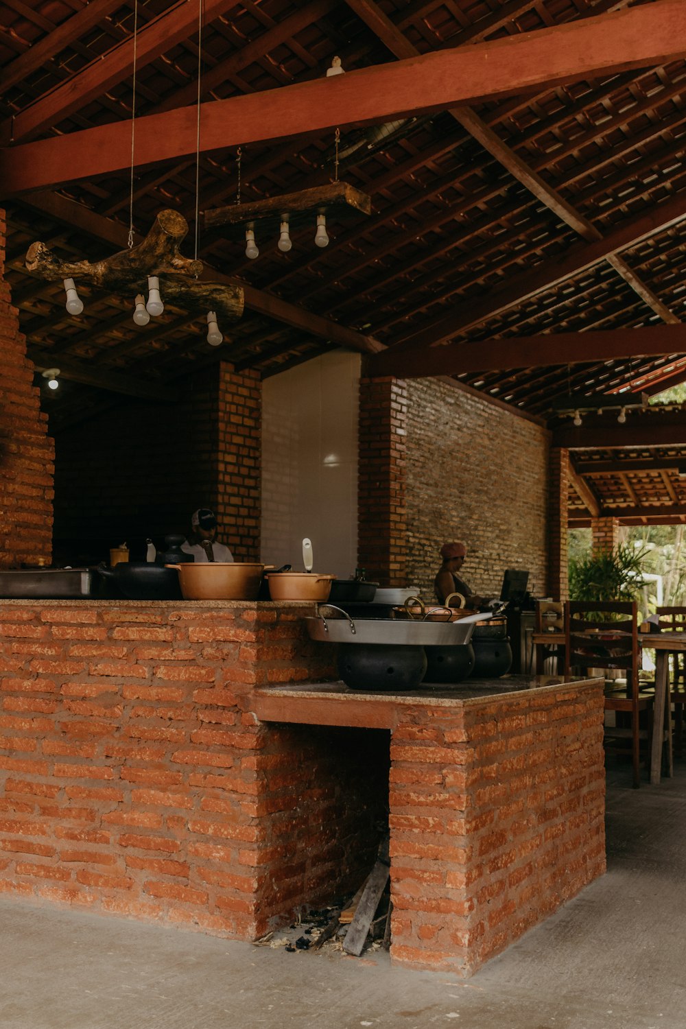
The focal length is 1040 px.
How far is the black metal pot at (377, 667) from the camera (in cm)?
336.5
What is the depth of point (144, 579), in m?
3.797
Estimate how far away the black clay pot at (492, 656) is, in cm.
409.0
